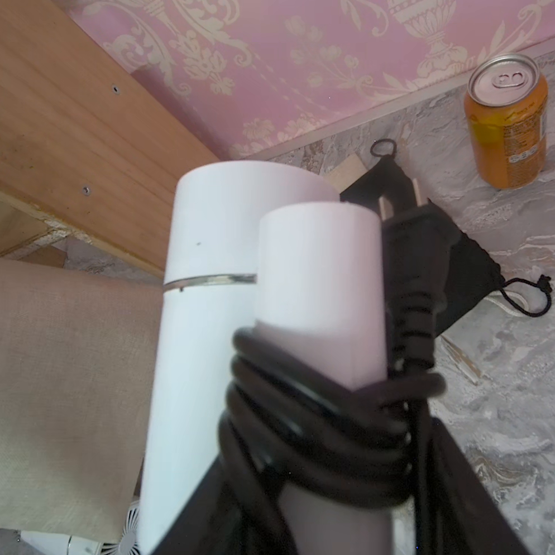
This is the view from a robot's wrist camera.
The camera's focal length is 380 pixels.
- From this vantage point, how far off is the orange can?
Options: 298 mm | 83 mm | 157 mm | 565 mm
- 298 mm
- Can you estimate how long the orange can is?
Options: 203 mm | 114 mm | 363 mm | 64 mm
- 114 mm
